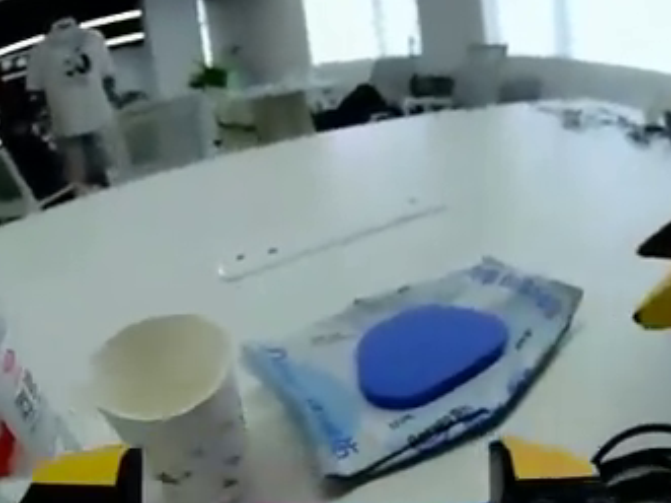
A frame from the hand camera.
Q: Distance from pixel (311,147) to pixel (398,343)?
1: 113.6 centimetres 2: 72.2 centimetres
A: 2: 72.2 centimetres
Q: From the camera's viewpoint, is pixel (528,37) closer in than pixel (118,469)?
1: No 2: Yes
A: 1: No
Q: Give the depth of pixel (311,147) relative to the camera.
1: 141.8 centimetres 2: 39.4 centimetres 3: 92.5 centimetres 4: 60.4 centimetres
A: 3: 92.5 centimetres
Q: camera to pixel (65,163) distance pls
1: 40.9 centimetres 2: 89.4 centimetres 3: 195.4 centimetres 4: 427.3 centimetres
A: 3: 195.4 centimetres
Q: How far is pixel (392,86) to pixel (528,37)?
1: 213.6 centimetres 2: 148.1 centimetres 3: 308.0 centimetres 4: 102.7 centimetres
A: 4: 102.7 centimetres
